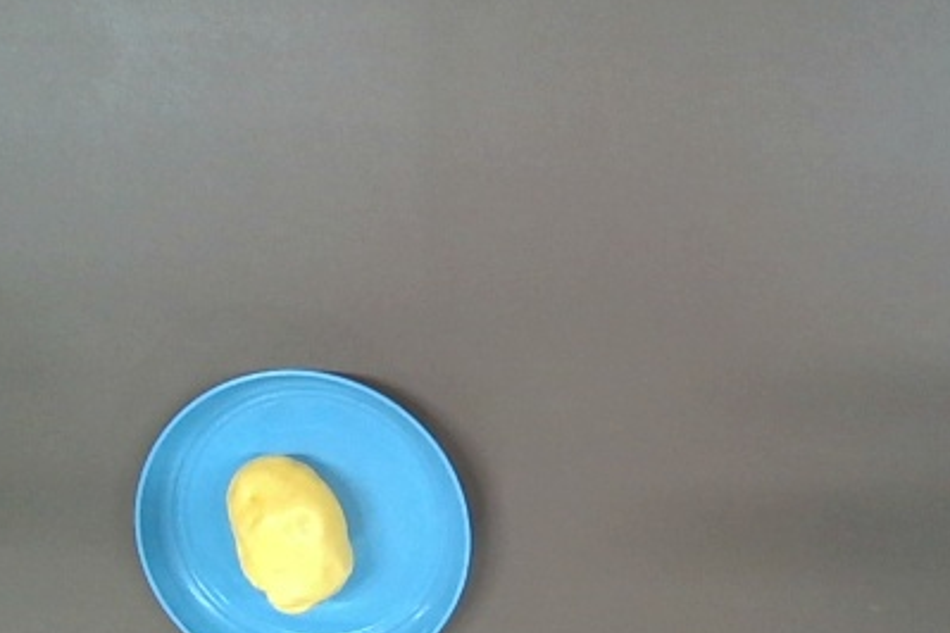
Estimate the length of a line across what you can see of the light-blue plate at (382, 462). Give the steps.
Actual span: about 19.8 cm
Opposite edges: (136, 529), (470, 529)
Span in the image = 470 - 136 = 334 px
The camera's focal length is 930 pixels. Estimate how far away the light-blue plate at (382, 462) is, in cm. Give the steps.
Depth = focal length * actual span / span in the image = 930 * 19.8 / 334 = 55.1 cm
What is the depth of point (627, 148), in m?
0.508
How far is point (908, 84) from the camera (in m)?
0.496
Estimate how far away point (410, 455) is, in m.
0.536
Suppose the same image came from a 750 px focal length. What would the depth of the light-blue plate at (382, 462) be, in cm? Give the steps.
Depth = focal length * actual span / span in the image = 750 * 19.8 / 334 = 44.5 cm
